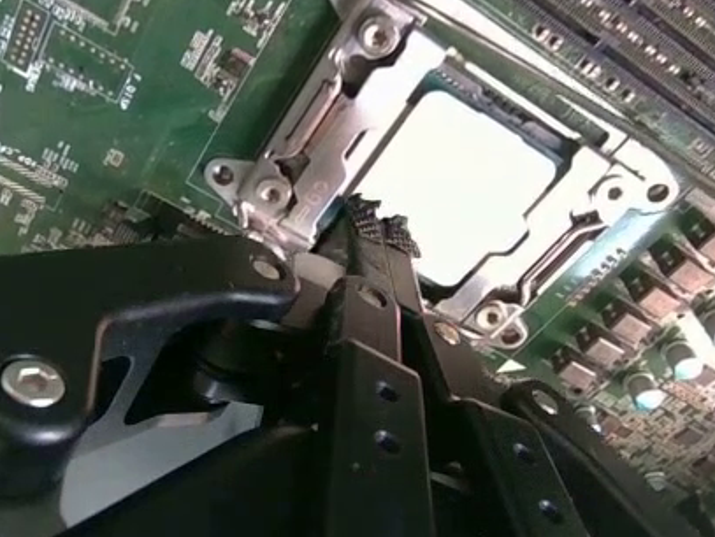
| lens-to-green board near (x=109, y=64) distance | 16 centimeters |
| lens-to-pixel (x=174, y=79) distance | 16 centimeters |
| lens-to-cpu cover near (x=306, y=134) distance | 16 centimeters |
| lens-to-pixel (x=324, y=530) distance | 7 centimeters |
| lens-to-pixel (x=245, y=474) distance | 8 centimeters |
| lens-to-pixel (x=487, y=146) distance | 16 centimeters |
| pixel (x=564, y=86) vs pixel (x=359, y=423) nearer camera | Pixel (x=359, y=423) |
